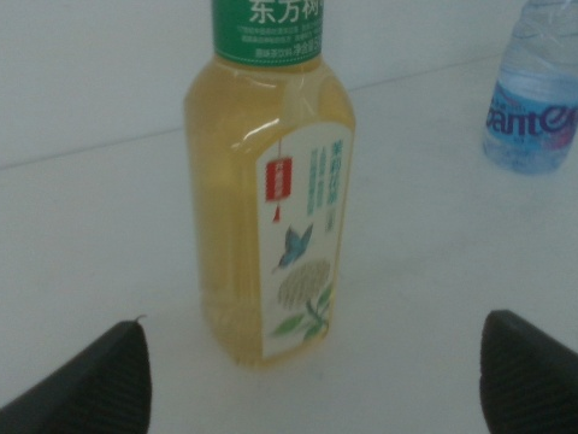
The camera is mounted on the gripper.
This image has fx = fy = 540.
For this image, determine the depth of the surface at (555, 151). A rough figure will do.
40 centimeters
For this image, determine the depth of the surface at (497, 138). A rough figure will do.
41 centimeters
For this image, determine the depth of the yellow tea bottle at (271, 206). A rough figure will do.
21 centimeters
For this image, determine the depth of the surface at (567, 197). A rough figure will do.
39 centimeters
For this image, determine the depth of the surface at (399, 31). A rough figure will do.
54 centimeters
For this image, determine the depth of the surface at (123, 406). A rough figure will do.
10 centimeters
